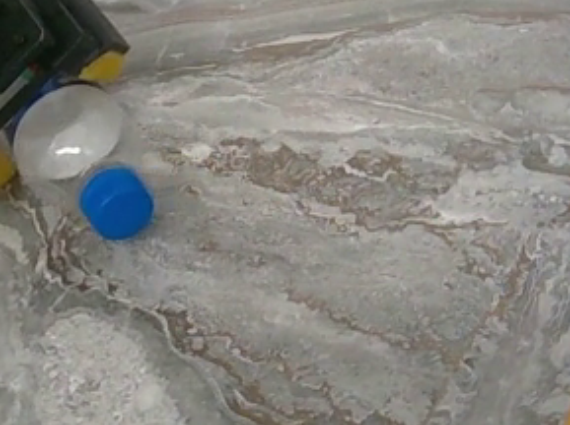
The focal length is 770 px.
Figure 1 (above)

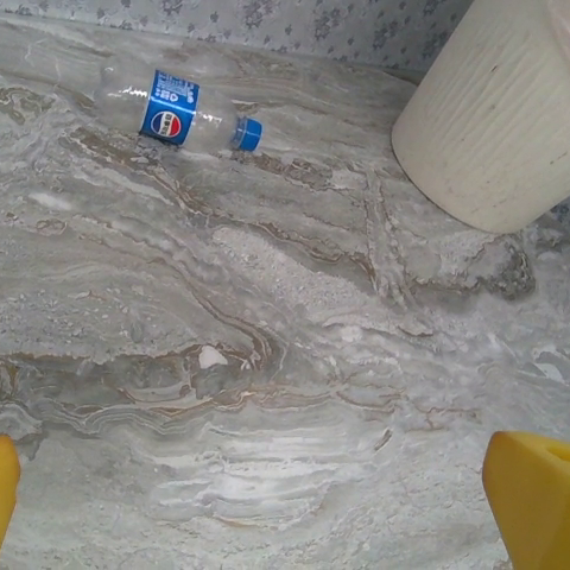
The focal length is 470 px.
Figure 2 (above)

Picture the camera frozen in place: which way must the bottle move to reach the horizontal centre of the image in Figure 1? Right.
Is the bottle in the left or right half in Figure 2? Left.
